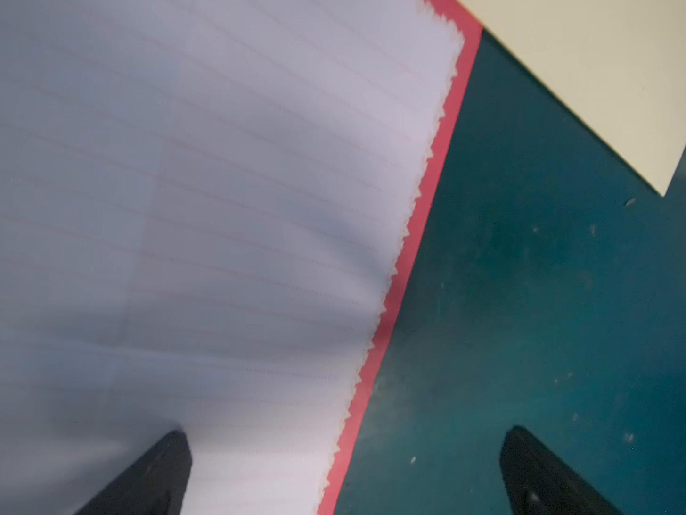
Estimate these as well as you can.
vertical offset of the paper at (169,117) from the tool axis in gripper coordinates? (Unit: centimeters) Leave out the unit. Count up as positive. 8.0
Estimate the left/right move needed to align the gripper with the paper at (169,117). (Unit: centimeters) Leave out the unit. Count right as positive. -4.4
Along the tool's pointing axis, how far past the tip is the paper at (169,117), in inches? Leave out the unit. 0.9
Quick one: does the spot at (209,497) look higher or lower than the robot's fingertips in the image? lower
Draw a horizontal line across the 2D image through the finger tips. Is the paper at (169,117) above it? yes
